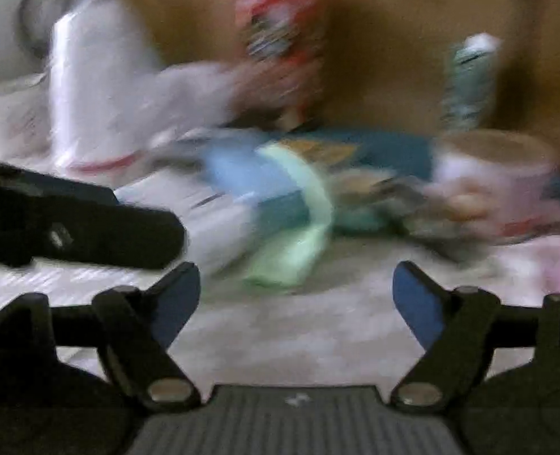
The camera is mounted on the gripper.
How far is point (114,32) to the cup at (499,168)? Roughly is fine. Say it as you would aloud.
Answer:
three hundred twelve millimetres
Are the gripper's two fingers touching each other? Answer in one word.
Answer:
No
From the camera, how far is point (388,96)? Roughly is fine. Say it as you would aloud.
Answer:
five hundred thirty-three millimetres
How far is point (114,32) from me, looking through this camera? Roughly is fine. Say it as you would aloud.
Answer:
three hundred eight millimetres
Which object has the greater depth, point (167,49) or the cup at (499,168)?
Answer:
point (167,49)
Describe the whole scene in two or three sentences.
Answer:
A black gripper with two fingers reaches in from the bottom of the view over a pale, blurry surface, and another dark, rounded bar juts in from the left. Beyond it is a clutter of out-of-focus items, including a curved pale green strip, something blue, a tall white object on the left and a pinkish, round container on the right. A red package or container stands at the back in front of a brown background.
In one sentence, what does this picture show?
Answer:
It shows a black two-fingered gripper in front of a blurry, cluttered surface with a pale green strip and various other items on it.
